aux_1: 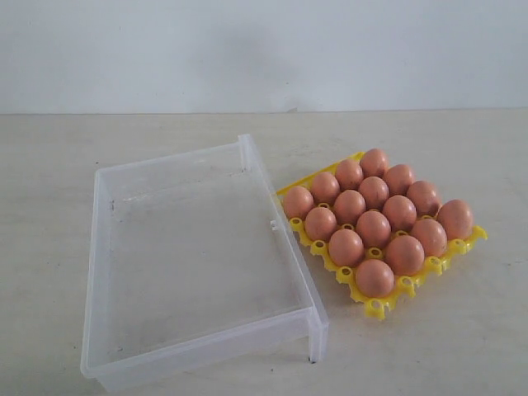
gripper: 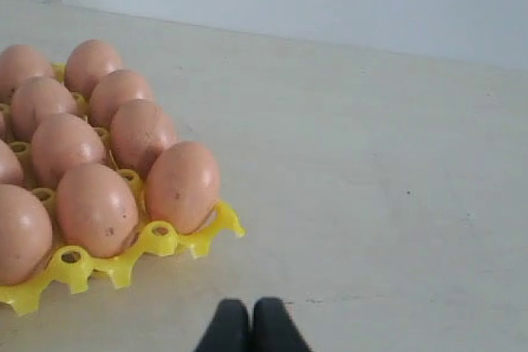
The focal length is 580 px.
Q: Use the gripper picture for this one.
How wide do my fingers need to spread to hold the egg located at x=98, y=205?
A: That'd be about 1.6 inches.
